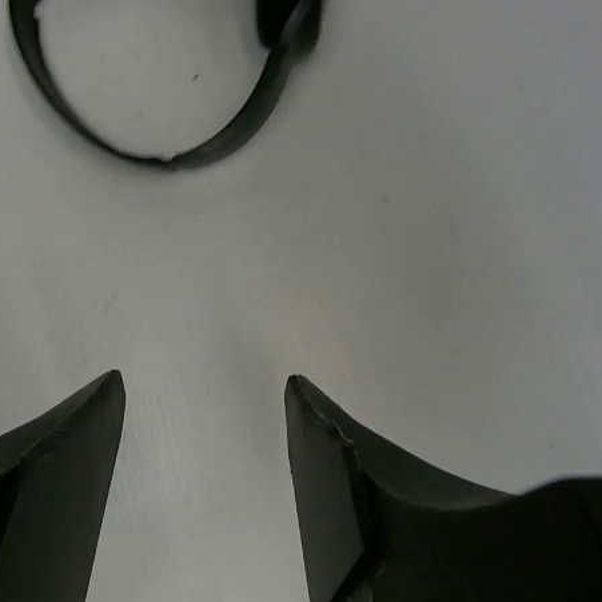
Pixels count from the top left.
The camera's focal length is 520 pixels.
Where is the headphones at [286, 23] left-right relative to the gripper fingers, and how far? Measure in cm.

right: 3.5 cm

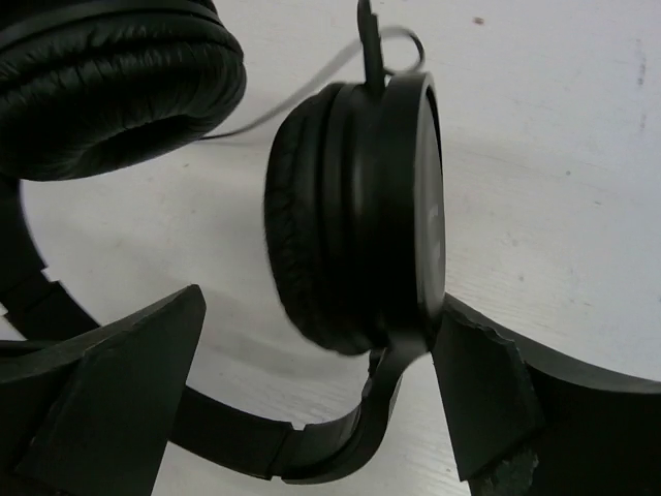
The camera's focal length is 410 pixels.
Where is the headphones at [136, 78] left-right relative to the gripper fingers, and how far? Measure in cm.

left: 3.7 cm

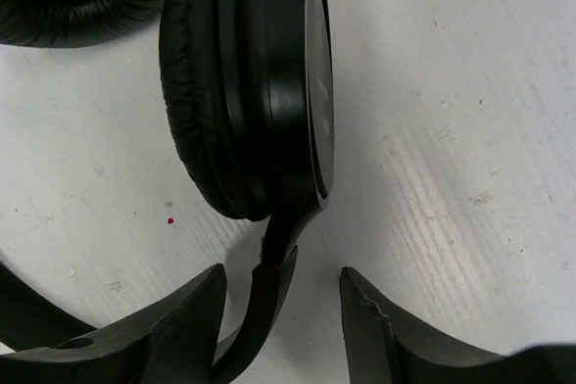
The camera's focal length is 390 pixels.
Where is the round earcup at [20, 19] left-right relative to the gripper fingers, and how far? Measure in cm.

left: 8.0 cm

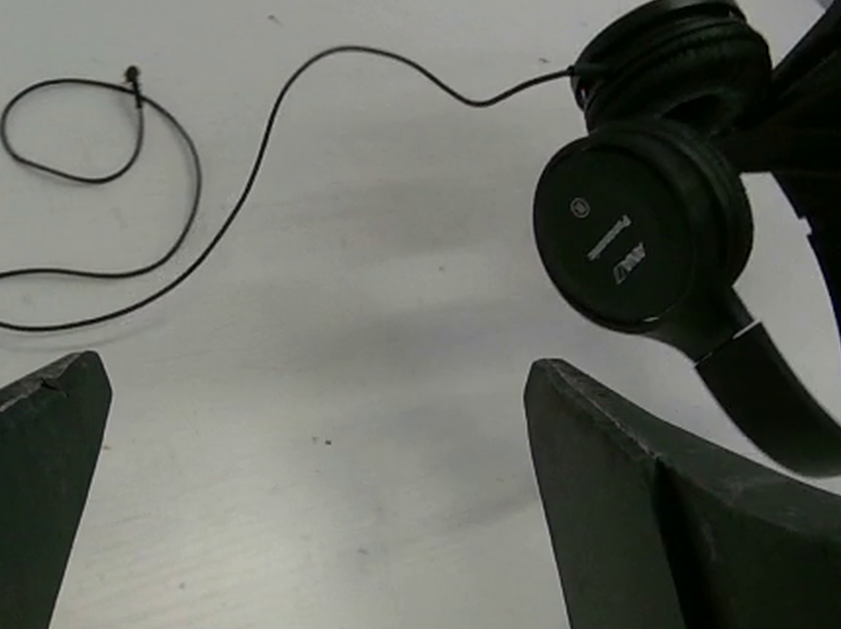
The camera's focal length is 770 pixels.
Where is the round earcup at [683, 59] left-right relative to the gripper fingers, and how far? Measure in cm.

right: 12.7 cm

